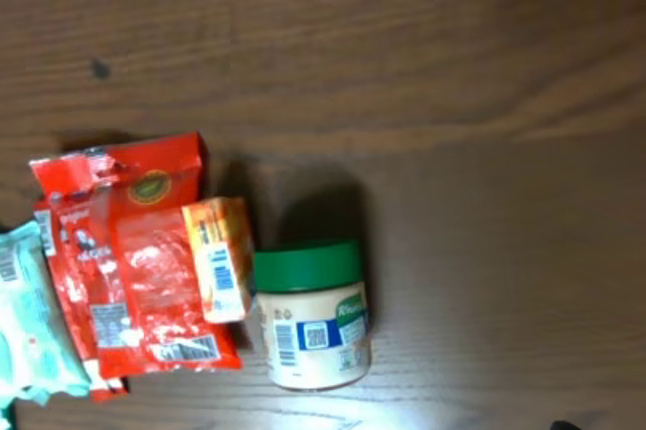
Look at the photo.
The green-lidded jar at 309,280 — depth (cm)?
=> 29.1 cm or so.
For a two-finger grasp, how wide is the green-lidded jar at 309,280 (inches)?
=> It measures about 2.4 in.
